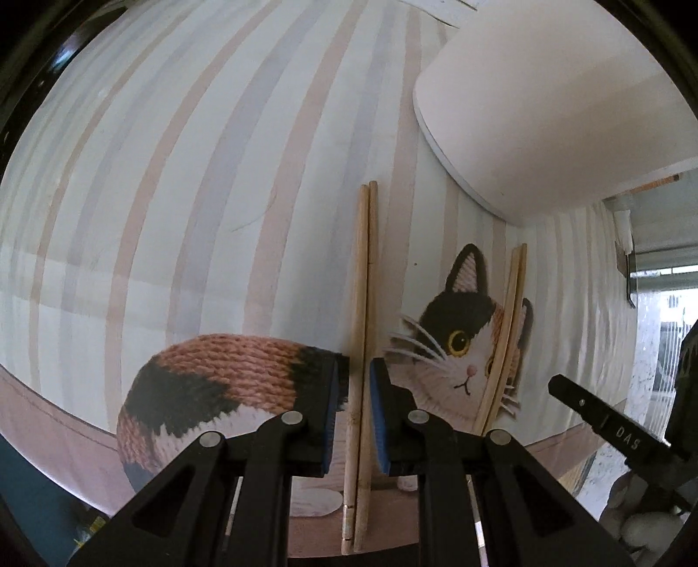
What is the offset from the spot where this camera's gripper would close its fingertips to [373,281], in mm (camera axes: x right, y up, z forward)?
(12, 42, 5)

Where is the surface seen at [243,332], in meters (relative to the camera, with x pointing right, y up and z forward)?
(-0.050, -0.017, 0.118)

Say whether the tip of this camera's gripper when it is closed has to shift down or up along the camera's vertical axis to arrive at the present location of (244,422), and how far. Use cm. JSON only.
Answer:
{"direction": "down", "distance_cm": 2.6}

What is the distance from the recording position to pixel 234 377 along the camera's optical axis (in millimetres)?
114

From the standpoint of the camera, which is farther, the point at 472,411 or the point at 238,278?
the point at 472,411

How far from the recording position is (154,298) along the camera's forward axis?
105 mm

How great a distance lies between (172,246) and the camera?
10.9cm

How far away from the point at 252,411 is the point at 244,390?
11mm

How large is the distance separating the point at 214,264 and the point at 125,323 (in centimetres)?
5.9

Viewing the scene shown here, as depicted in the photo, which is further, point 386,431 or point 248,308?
point 248,308

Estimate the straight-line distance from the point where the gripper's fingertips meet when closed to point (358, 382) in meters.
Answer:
0.009

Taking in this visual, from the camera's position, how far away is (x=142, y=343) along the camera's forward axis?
0.102m

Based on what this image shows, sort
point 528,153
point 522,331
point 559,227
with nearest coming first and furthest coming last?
point 528,153, point 522,331, point 559,227

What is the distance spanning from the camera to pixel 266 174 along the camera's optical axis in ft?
0.409

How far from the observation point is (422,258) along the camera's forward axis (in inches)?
5.85

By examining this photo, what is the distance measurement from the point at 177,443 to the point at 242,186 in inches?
5.40

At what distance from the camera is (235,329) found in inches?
4.62

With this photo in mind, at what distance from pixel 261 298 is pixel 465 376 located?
0.130 meters

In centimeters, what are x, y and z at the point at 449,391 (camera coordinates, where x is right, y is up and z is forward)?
(6.1, -5.8, 15.1)

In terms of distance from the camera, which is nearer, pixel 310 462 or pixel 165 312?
pixel 310 462

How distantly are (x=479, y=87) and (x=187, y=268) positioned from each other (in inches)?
6.86

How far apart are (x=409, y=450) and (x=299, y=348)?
73 mm

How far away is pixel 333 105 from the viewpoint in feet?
0.450

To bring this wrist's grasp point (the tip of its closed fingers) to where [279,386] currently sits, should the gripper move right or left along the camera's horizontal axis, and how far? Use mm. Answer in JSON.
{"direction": "left", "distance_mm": 33}

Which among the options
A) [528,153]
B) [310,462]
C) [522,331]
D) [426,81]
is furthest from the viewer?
[522,331]

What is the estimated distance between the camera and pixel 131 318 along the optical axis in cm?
10.0

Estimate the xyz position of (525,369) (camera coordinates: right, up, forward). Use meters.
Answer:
(0.140, -0.057, 0.174)
